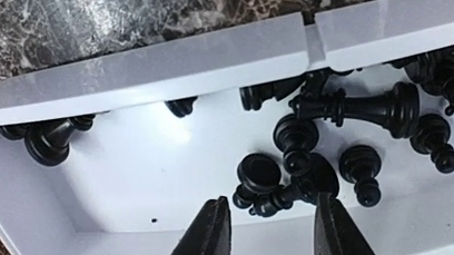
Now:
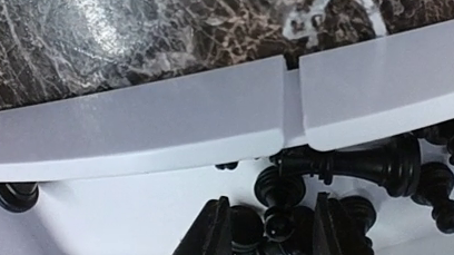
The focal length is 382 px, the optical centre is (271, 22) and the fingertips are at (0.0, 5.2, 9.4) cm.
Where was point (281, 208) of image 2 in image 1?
[299, 147]
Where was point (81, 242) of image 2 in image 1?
[105, 200]
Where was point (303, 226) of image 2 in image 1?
[317, 171]
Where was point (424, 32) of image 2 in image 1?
out of view
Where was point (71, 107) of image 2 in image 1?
[108, 61]
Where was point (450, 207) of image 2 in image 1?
[446, 149]
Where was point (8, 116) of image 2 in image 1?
[44, 74]
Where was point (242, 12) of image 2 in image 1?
out of view
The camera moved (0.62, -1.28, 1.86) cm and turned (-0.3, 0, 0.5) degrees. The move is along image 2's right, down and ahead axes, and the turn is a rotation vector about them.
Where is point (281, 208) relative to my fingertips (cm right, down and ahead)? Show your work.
Match in image 1: (299, 147)
Lens distortion: too large to triangulate
Estimated depth ≈ 10.7 cm
Right of the camera ≈ 0.3 cm
Down from the camera ≈ 5.7 cm
From the fingertips = (right, down, depth) - fingertips = (0.3, 5.7, 10.7) - (0.0, 5.2, 9.4) = (0.3, 0.5, 1.3) cm
Between the fingers? maybe
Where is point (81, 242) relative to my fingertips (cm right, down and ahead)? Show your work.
Match in image 1: (105, 200)
Lens distortion: too large to triangulate
Estimated depth ≈ 12.6 cm
Right of the camera ≈ -7.8 cm
Down from the camera ≈ 9.1 cm
From the fingertips = (right, down, depth) - fingertips = (-7.8, 9.1, 12.6) - (0.0, 5.2, 9.4) = (-7.8, 3.9, 3.2) cm
Between the fingers? no
